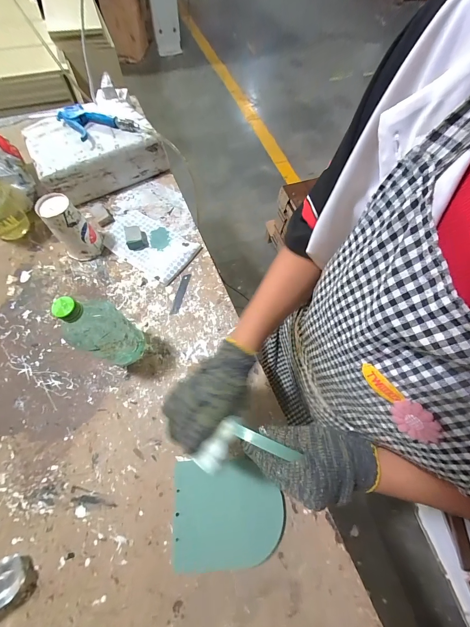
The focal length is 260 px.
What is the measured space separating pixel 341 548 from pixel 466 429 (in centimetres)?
35.7

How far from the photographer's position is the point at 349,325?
0.252 m

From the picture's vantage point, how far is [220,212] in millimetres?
1812

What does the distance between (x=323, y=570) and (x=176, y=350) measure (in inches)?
16.89

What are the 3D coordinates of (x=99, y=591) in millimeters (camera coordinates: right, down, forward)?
(-202, 413, 394)

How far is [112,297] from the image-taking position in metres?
0.578

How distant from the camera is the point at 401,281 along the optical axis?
7.50 inches

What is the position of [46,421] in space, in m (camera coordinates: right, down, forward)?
(-0.344, 0.198, 0.485)

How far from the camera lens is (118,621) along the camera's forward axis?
380 millimetres

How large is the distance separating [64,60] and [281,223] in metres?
1.311

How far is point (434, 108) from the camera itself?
0.162m

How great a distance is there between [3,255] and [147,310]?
1.302ft

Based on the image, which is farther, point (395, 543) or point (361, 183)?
point (395, 543)

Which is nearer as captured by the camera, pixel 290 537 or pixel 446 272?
pixel 446 272

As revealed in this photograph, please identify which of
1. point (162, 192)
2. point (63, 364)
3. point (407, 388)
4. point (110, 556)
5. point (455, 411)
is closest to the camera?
point (455, 411)

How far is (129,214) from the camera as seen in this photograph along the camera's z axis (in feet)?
2.191

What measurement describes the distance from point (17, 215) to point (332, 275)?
2.454 ft

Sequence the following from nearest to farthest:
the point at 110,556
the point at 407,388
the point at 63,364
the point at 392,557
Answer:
the point at 407,388
the point at 110,556
the point at 63,364
the point at 392,557

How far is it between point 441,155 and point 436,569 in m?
1.683

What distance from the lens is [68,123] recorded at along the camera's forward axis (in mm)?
657

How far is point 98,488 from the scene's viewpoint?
44.3 centimetres

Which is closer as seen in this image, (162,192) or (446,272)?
(446,272)

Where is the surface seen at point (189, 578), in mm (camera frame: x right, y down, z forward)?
(-69, 401, 400)
